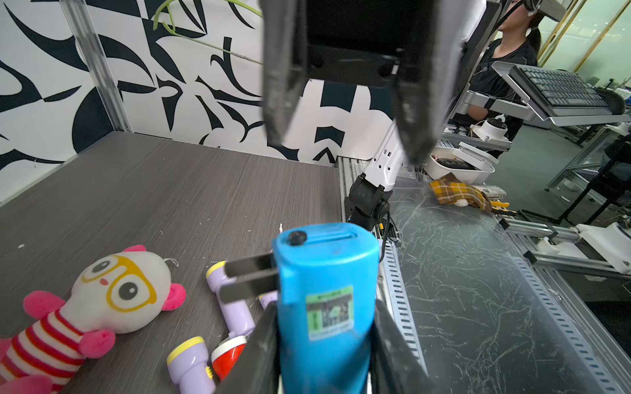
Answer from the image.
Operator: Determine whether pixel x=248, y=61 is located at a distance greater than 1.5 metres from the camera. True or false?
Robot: False.
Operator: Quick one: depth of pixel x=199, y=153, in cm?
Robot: 68.1 centimetres.
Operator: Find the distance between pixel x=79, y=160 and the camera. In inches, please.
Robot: 22.5 inches.
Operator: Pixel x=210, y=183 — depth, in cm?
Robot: 59.5 centimetres.
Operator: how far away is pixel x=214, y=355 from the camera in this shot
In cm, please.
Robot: 30.0 centimetres.
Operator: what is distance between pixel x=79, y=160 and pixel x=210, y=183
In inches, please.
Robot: 13.1 inches.
